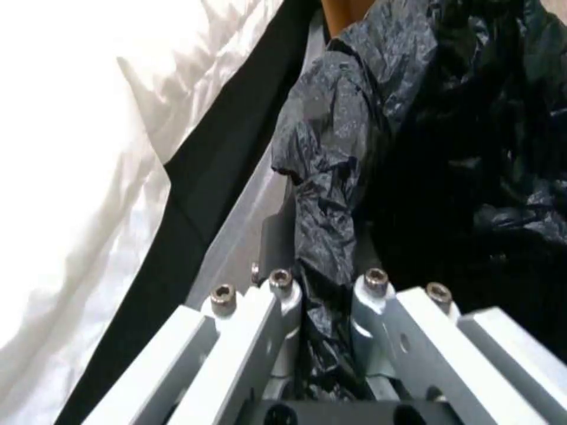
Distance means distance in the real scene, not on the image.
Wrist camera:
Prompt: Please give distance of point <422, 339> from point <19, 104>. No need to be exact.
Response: ~11 in.

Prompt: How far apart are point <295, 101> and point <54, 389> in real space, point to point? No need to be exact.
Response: ~10 in.

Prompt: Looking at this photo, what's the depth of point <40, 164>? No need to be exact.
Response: ~8 in.

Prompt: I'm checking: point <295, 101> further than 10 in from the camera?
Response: No.

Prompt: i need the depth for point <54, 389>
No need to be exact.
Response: ~9 in.

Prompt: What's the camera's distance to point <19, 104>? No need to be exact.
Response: ~8 in.

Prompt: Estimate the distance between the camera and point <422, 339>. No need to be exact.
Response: ~3 in.

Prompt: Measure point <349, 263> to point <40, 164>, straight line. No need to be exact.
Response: ~9 in.

